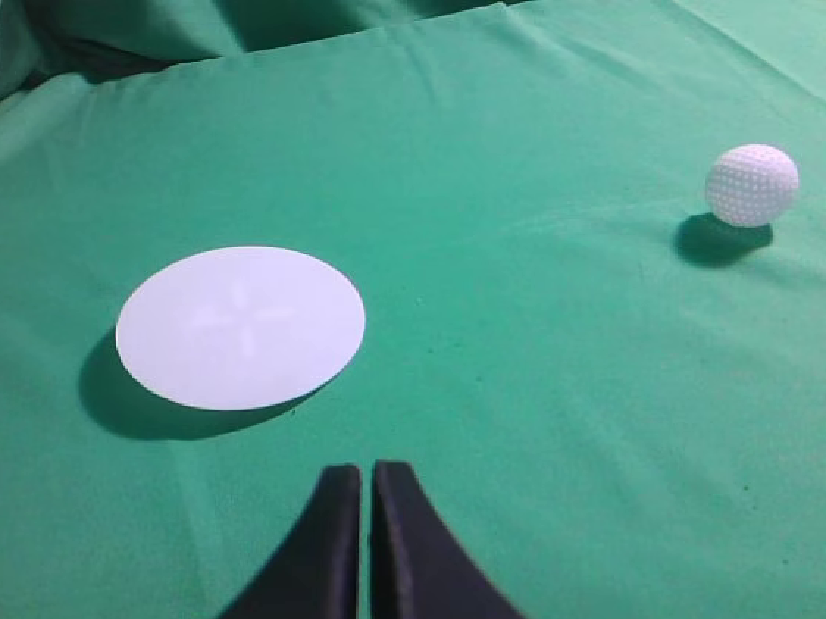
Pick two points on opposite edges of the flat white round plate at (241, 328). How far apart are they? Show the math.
True size: about 11.8 cm
Edges: (116, 327), (365, 327)
Size in pixels = 365 - 116 = 249 px
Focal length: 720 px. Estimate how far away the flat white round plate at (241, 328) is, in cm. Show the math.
Distance = focal length * true size / size in pixels = 720 * 11.8 / 249 = 34.1 cm
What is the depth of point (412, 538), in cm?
9.1
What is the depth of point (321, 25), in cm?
68.4
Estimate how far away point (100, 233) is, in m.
0.446
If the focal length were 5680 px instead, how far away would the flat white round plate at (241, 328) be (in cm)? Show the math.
Distance = focal length * true size / size in pixels = 5680 * 11.8 / 249 = 269.2 cm
